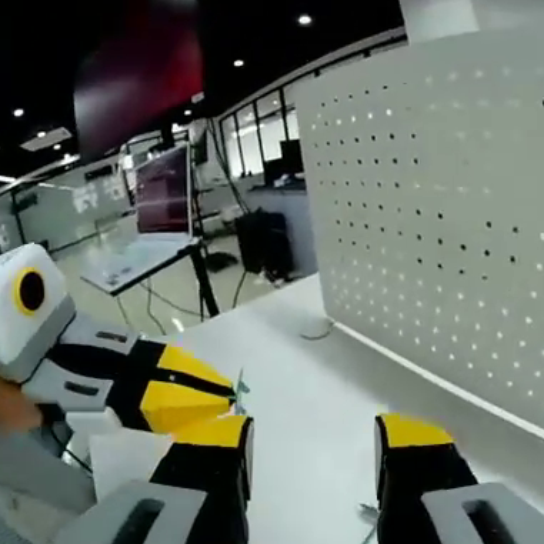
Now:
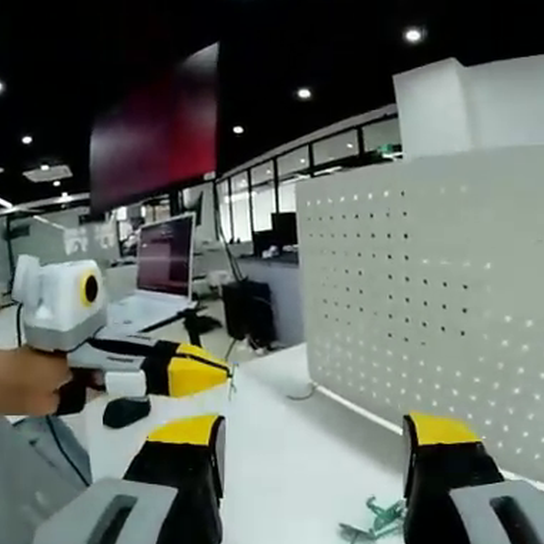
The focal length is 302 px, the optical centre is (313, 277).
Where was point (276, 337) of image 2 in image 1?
[294, 267]
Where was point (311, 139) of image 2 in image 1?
[317, 65]
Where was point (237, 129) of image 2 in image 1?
[237, 62]
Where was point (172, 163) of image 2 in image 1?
[156, 97]
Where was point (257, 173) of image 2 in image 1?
[263, 105]
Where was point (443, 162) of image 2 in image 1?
[473, 48]
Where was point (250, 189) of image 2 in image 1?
[258, 121]
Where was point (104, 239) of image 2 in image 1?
[114, 191]
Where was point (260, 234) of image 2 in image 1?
[270, 164]
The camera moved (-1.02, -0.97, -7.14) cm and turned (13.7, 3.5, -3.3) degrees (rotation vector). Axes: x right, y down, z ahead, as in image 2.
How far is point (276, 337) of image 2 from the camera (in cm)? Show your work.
Same point in image 1: (294, 267)
Lens distortion: small
Corrected for the turn = (294, 267) rotated by (-13.7, -3.5, 3.3) degrees = (273, 339)
Disparity in x = 273 − 276 = -3 px, too small to triangulate
Depth ≈ 274.6 cm
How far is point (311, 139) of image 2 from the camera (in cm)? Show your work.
Same point in image 1: (317, 65)
Lens distortion: too large to triangulate
Depth ≈ 452.9 cm
